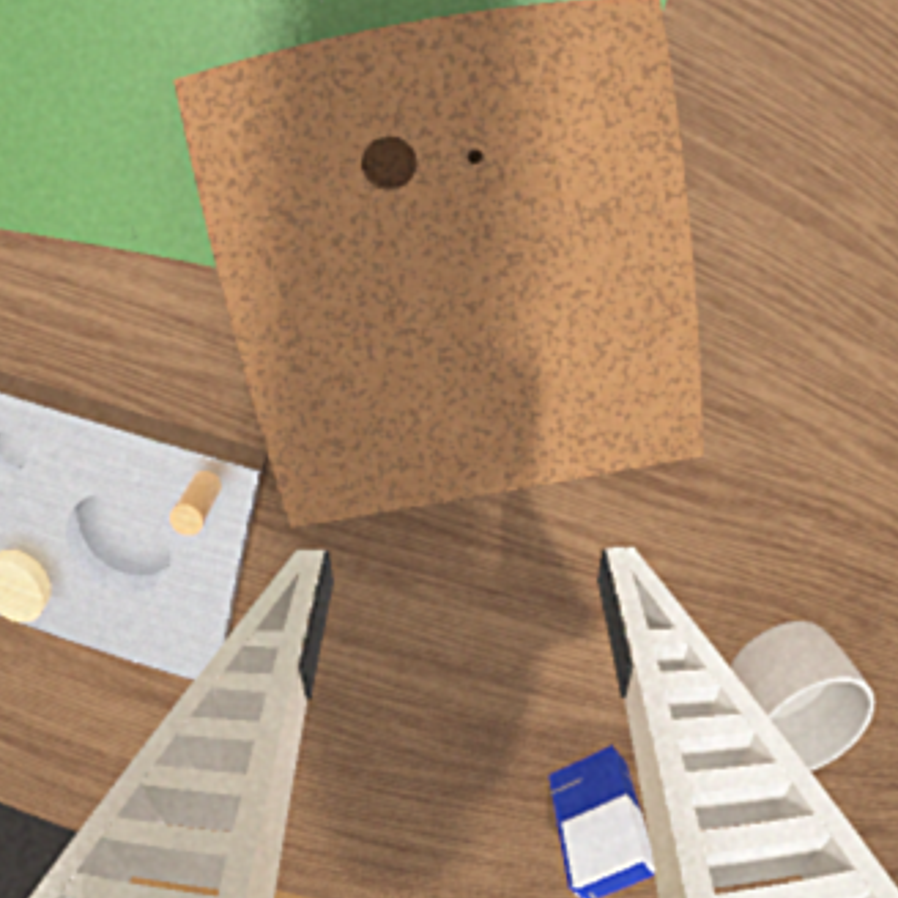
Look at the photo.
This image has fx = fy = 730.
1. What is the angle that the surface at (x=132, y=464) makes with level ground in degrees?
0 deg
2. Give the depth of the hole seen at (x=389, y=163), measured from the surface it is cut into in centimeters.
1.5 cm
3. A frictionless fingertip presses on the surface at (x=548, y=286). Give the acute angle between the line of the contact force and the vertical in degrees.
0 deg
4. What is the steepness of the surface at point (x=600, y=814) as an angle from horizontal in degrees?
90 deg
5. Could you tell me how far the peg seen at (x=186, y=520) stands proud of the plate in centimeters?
2.8 cm
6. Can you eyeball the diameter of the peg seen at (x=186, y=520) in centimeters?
1.2 cm
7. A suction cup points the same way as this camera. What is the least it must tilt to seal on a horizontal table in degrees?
24 deg
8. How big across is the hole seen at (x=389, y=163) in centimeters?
1.8 cm
